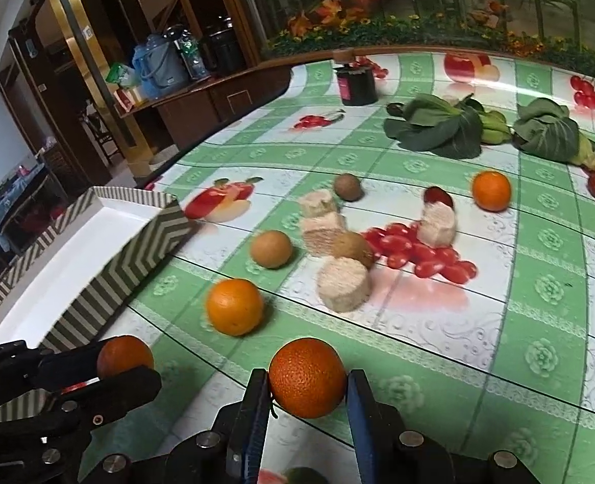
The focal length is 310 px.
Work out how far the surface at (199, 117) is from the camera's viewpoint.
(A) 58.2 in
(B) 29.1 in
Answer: A
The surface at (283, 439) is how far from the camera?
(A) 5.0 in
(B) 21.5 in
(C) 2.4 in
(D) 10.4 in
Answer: A
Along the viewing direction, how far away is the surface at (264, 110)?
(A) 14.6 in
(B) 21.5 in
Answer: B
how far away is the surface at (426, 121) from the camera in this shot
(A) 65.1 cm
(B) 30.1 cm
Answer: B
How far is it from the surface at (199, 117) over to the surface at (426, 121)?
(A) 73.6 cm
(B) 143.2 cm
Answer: B
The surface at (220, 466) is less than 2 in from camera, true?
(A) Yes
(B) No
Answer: B
